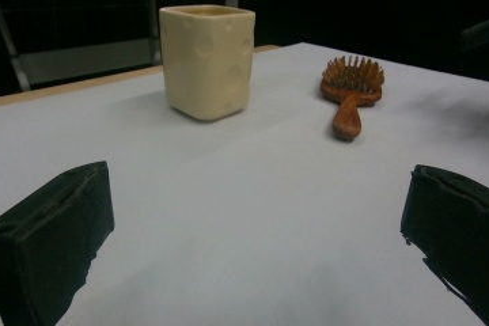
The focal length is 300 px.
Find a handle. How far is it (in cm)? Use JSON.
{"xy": [347, 118], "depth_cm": 31.7}
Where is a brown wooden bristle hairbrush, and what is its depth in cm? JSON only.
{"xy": [352, 80], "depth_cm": 41.1}
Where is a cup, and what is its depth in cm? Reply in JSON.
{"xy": [207, 30], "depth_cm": 27.9}
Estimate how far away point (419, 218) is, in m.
0.085
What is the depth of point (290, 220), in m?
0.212
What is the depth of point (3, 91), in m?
1.454
